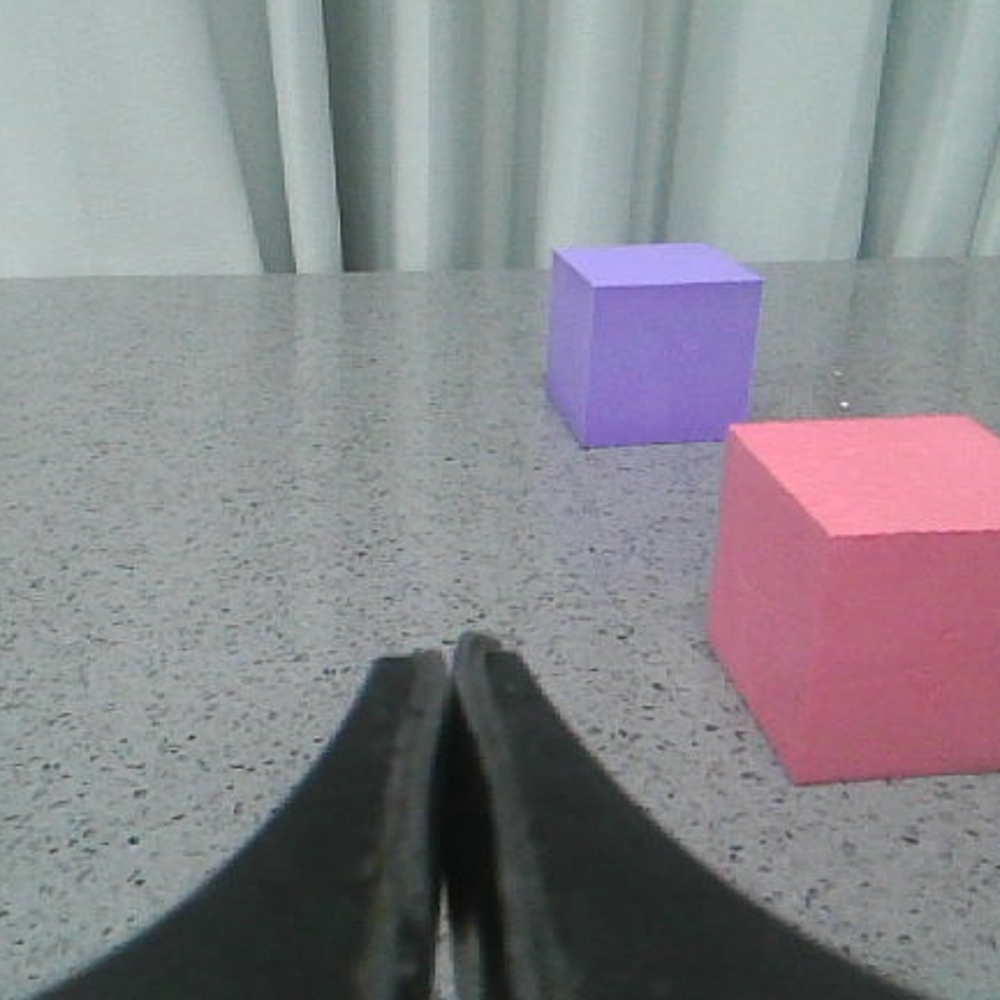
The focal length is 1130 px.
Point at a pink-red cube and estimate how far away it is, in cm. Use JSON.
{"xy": [908, 591], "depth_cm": 22.3}
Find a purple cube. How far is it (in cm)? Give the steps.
Location: (651, 353)
Opposite edges: (549, 344), (753, 344)
Apparent size = 753 − 549 = 204 px
Real size ≈ 7.8 cm
Distance from the camera = focal length × real size ÷ apparent size = 1130 × 7.8 ÷ 204 = 43.2 cm
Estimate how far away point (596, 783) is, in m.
0.089
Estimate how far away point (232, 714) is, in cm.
26.1
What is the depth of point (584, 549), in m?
0.335
